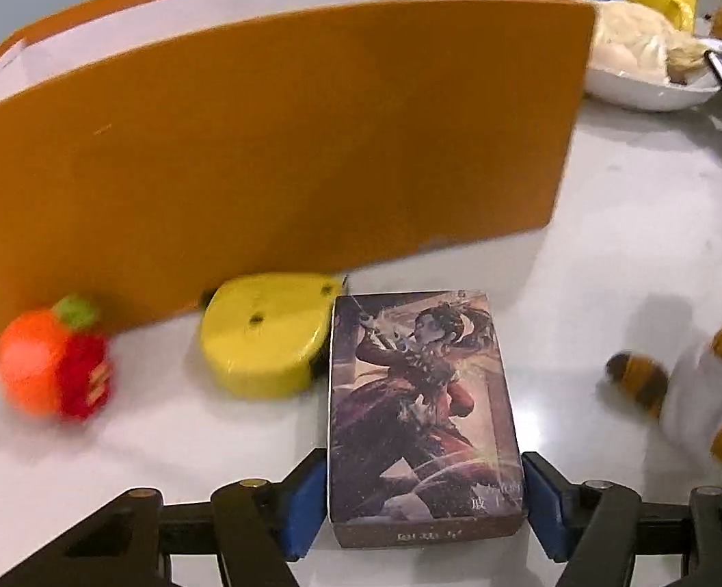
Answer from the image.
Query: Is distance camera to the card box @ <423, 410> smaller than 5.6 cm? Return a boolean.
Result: False
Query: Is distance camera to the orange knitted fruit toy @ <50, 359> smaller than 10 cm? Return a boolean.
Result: False
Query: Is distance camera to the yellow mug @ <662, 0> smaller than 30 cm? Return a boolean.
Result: False
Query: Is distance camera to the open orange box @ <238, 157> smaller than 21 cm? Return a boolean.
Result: True
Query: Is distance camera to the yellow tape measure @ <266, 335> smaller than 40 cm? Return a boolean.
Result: True
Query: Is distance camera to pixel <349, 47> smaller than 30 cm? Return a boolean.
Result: True
